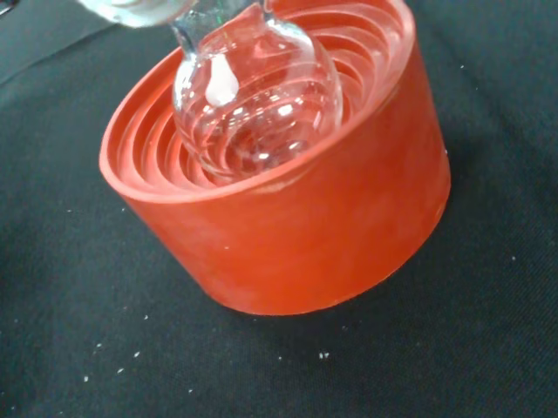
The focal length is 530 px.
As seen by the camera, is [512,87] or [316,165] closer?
[316,165]

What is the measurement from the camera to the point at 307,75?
0.15 m

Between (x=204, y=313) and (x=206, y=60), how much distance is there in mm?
76

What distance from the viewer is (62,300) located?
0.20m

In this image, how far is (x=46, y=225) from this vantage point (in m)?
0.24

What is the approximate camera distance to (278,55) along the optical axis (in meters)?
0.14

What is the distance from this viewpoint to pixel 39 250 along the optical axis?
0.740ft

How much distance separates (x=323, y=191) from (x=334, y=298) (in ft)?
0.12

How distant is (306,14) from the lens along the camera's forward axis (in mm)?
170

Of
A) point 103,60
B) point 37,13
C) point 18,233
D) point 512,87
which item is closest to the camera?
point 512,87

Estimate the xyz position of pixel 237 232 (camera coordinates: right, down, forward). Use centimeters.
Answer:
(-1.0, 0.5, 12.7)

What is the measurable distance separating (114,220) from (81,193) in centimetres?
3.5

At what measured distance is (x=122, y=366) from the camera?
164 mm

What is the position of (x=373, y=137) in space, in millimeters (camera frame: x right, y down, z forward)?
(21, -17, 123)

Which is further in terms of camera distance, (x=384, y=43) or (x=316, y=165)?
(x=384, y=43)

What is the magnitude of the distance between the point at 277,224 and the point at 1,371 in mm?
124

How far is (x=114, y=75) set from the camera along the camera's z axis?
12.66 inches
